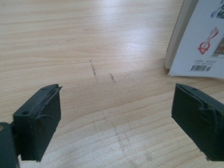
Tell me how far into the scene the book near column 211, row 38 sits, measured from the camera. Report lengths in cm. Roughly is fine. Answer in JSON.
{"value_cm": 18}
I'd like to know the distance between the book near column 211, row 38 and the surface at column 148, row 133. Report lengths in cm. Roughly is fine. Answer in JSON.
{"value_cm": 13}
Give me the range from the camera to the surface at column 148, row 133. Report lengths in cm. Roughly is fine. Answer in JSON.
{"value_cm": 16}
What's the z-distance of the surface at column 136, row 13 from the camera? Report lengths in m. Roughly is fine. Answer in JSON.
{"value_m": 0.33}
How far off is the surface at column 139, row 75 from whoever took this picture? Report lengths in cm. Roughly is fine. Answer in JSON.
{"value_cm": 21}
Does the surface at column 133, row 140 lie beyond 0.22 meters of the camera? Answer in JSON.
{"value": false}
